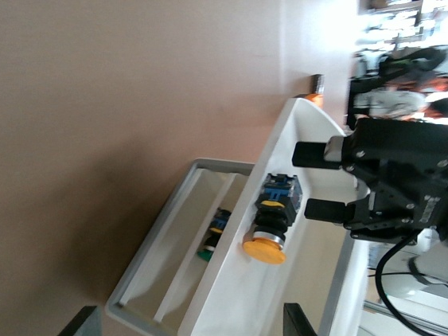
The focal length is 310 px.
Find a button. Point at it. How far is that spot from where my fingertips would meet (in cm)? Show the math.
Where the fingertips would meet: at (194, 311), depth ≈ 16.4 cm
Button: at (274, 219), depth ≈ 29.2 cm
Forward = object depth − fingertip depth = 29.2 − 16.4 = 12.8 cm
Right of the fingertips ≈ 6.8 cm
Down from the fingertips ≈ -3.9 cm
Straight-line distance = √(forward² + right² + down²) = √(12.8² + 6.8² + (-3.9)²) = 15.0 cm
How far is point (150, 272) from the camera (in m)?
0.46
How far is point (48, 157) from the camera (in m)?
0.33
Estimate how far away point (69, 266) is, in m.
0.38
